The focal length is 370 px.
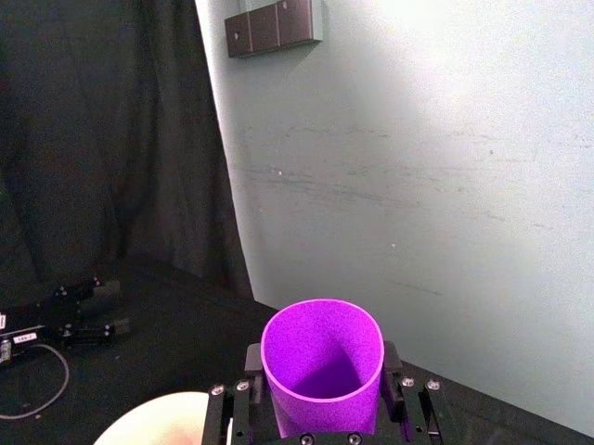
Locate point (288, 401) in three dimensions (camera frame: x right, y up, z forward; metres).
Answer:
(-0.003, -0.068, 0.138)

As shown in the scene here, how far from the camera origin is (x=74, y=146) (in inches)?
32.08

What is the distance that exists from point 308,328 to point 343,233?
70.6 centimetres

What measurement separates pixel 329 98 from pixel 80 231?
0.654 m

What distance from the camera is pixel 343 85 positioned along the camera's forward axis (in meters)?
0.762

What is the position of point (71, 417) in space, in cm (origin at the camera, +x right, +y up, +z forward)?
(-27.6, -23.8, 44.3)

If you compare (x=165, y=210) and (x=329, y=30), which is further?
(x=165, y=210)

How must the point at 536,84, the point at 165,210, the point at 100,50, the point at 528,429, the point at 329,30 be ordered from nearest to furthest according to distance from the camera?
the point at 528,429
the point at 536,84
the point at 329,30
the point at 100,50
the point at 165,210

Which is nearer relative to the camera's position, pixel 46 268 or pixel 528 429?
pixel 528 429

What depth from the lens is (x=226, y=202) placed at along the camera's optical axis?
0.964 metres

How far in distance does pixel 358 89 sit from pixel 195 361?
0.587 metres

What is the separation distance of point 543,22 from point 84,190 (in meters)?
0.937

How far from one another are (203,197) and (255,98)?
30.0 centimetres

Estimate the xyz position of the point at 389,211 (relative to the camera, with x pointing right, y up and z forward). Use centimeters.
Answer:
(19.7, 2.4, 77.4)

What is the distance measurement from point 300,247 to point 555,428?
0.665 meters

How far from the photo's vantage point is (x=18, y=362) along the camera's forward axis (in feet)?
1.781

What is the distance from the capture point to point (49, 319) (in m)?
0.439

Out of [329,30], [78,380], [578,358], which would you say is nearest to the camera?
[78,380]

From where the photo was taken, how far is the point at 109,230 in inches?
35.69

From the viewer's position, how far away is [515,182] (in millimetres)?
608

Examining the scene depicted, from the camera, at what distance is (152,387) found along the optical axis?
48.5 centimetres

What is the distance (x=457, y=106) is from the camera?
63.3 cm

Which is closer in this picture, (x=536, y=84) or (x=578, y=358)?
(x=536, y=84)
